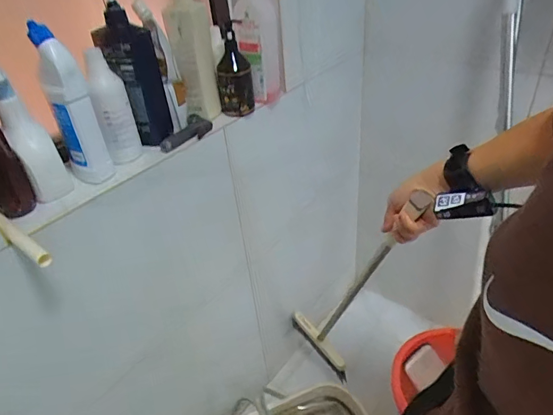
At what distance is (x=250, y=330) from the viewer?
1328mm

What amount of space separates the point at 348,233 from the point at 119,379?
33.58 inches

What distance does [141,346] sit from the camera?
111.7 cm

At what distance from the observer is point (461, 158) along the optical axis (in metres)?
0.556

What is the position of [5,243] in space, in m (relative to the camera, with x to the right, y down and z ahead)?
(-0.389, 0.051, 0.603)

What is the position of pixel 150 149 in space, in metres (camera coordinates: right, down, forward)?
(-0.240, -0.111, 0.802)

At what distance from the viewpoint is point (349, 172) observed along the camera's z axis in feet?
4.591

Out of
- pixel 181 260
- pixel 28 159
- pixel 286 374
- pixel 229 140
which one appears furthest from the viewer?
pixel 286 374

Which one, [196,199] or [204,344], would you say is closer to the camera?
[196,199]

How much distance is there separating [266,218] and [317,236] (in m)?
0.258

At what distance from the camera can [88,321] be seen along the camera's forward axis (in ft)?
3.230

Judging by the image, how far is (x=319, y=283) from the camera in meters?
1.462

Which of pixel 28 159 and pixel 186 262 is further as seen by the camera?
pixel 186 262

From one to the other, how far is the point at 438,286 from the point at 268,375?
0.741 m

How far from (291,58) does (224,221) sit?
0.427 metres

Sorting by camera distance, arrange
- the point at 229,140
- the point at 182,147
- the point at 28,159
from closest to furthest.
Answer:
1. the point at 28,159
2. the point at 182,147
3. the point at 229,140

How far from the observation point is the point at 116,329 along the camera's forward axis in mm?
1042

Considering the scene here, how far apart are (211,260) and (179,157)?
1.332 ft

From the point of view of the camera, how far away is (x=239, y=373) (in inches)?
52.18

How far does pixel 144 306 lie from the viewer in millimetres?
1069

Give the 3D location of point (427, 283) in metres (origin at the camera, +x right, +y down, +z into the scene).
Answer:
(0.583, 0.294, 1.620)

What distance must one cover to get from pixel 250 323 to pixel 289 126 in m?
0.629

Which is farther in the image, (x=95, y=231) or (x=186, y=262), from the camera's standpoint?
(x=186, y=262)
